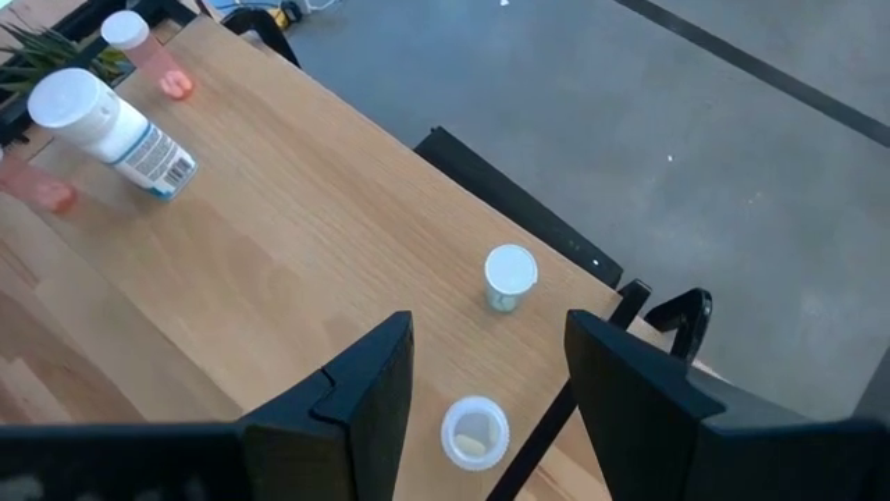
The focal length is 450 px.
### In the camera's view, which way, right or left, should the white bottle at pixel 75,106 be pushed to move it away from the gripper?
left

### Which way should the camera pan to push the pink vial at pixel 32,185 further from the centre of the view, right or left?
right

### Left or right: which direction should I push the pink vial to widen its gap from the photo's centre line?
left

